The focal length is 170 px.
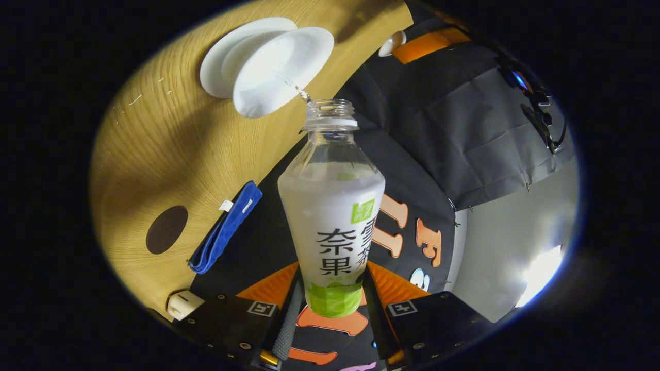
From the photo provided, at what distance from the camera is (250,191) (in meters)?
0.44

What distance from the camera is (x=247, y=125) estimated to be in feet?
0.68

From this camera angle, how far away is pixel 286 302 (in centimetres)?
7.3

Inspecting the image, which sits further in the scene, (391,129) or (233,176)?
(391,129)

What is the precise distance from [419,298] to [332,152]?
0.342 feet

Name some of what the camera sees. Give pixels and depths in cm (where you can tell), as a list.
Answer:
- cup (281, 69)
- bottle (332, 216): 7.4 cm

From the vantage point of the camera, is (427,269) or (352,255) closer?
(352,255)

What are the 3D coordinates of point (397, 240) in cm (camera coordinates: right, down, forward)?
(29.2, 25.9, 66.1)

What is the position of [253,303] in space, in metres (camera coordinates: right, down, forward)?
(-0.043, 0.071, 0.062)

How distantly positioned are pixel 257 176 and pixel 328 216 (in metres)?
0.45

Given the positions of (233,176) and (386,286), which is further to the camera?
(233,176)

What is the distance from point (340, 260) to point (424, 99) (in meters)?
1.03

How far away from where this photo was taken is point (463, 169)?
87.9cm

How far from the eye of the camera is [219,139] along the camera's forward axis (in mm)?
164

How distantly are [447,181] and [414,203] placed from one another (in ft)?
1.49

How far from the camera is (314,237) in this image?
0.268 feet

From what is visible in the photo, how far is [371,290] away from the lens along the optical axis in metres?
0.09

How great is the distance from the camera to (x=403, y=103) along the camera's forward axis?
0.71m
